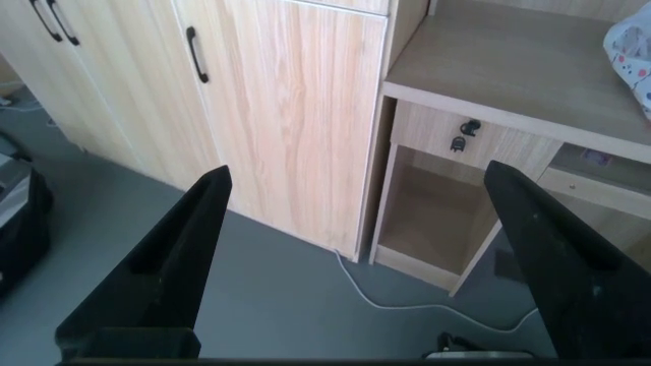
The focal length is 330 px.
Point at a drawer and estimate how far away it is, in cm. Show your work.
Position in the image: (425, 126)
Edge pixels: (394, 122), (548, 162)
Size in the image = √((548 - 394)² + (162 - 122)²) = 159 px
Physical size ≈ 29.0 cm
Distance from the camera = focal length · physical size / size in the image = 330 · 29.0 / 159 = 60.2 cm
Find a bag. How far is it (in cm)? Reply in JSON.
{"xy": [627, 41], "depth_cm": 62.2}
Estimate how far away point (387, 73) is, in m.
0.615
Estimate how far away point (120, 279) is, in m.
0.080
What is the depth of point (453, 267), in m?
1.030
